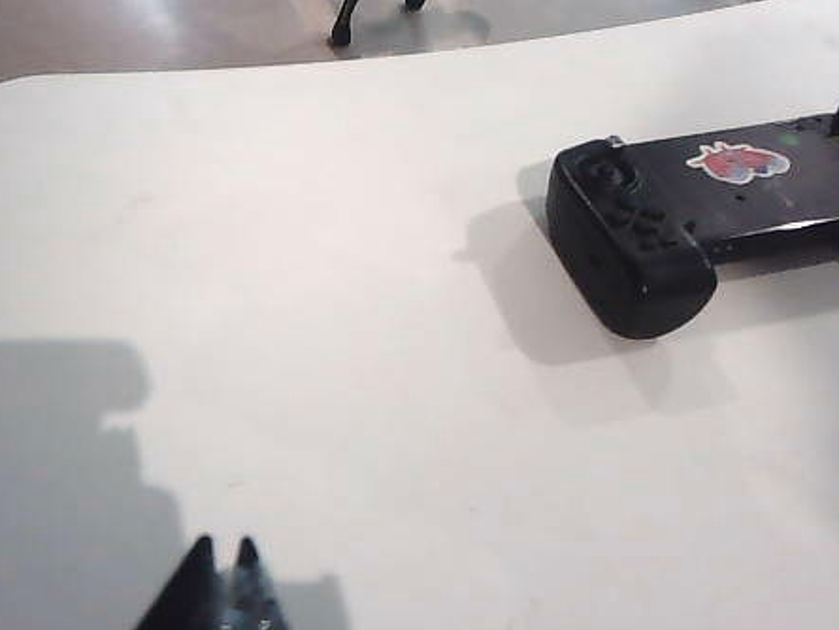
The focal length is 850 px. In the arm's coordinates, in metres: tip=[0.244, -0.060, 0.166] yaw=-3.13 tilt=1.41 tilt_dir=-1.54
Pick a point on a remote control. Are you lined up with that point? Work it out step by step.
Remote control: at (704, 214)
Spot straight below the gripper: below the picture
Gap right in the picture ≈ 0.186 m
Gap up in the picture ≈ 0.282 m
Picture right, in the arm's axes = (cos(yaw), sin(yaw)) = (cos(-3.13), sin(-3.13)) = (-1.000, -0.012)
Picture up, in the arm's axes = (-sin(yaw), cos(yaw)) = (0.012, -1.000)
Move = gap right × picture right + gap up × picture up = 0.186 × (-1.000, -0.012) + 0.282 × (0.012, -1.000) = (-0.183, -0.284) m
Goal = tip + move = (0.244, -0.060) + (-0.183, -0.284) = (0.061, -0.344) m
Length of the move = √((-0.183)² + (-0.284)²) = 0.338 m
Lined up (within 0.02 m)? 0.338 ≥ 0.02, so no
